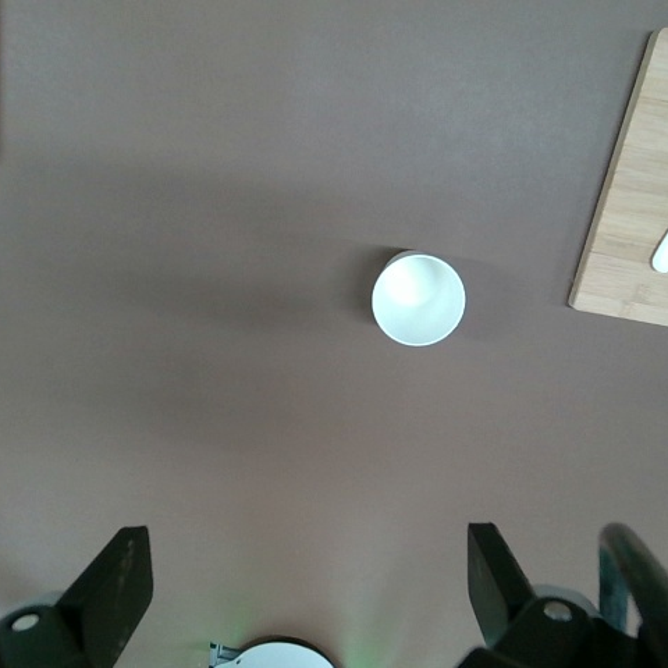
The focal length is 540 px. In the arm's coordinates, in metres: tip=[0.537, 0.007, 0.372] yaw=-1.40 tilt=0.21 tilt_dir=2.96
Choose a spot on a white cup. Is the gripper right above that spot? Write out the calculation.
White cup: at (419, 291)
Going straight down, the gripper lands at: (357, 277)
Error right in the image ≈ 0.059 m
Error up in the image ≈ -0.010 m
Image right, in the arm's axes = (cos(yaw), sin(yaw)) = (cos(-1.40), sin(-1.40)) = (0.170, -0.985)
Image up, in the arm's axes = (-sin(yaw), cos(yaw)) = (0.985, 0.170)
Move = error right · image right + error up · image up = 0.059 · (0.170, -0.985) + (-0.010) · (0.985, 0.170) = (0.000, -0.060) m
Target = tip + move = (0.537, 0.007) + (0.000, -0.060) = (0.537, -0.053) m
Length of the move = √(0.000² + (-0.060)²) = 0.060 m
Lined up (within 0.02 m)? 0.060 ≥ 0.02, so no
